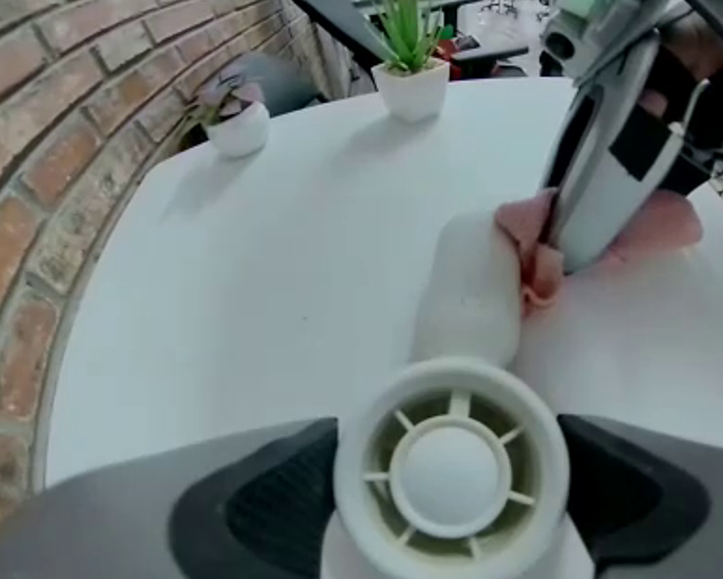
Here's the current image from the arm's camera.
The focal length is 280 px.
As the crow flies, the white fan seen at [450, 473] to point [287, 253] is 15.8 cm.
The range from the camera to the white fan seen at [450, 473] is 6.2 cm.
The depth of point [287, 253] is 18.6 cm.
Between point [362, 135] and point [525, 418], the greater distance from the camera belongs to point [362, 135].
Point [529, 458] and point [506, 23] sit about 388.9 cm from each other.
Point [600, 437] sits 4.9 cm from the camera.
